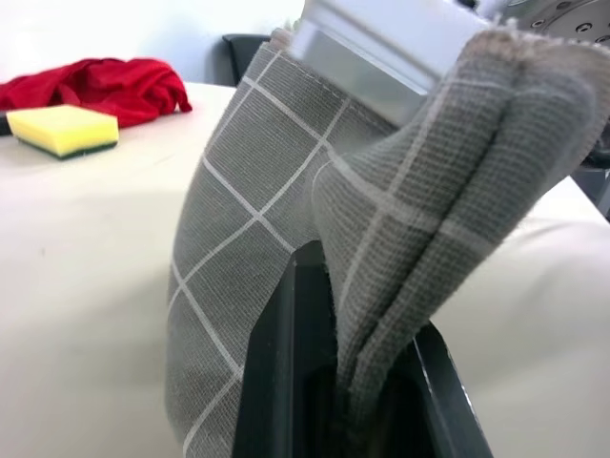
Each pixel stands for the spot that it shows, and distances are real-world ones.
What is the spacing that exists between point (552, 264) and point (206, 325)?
9.25 inches

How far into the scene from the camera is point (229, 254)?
0.367 feet

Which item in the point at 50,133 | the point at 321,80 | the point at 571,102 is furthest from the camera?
the point at 50,133

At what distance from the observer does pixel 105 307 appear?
0.185 meters

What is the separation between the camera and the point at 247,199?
0.376 feet

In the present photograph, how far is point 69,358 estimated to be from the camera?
6.17 inches

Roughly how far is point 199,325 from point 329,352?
2.48 inches

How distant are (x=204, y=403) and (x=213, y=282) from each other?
0.033 m

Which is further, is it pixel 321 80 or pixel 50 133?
pixel 50 133

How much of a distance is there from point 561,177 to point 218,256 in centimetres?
8.8

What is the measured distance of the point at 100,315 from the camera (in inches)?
7.09

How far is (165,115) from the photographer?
543 mm

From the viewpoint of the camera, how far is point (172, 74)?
51.8 centimetres

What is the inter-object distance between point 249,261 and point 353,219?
0.052 metres

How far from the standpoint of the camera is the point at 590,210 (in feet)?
1.084

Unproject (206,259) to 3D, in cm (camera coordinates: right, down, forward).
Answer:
(-3.0, 0.9, 11.7)

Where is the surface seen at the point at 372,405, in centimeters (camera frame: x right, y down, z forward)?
(1.0, 2.7, 5.7)

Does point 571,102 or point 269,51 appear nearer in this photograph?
point 571,102

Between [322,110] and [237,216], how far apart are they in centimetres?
4.0

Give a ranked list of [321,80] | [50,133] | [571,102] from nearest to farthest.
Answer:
[571,102] → [321,80] → [50,133]

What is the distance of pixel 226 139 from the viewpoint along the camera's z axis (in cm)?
12.5

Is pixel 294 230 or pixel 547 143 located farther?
pixel 294 230

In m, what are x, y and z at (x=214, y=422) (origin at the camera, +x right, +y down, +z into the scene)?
(-0.022, 0.047, 0.093)
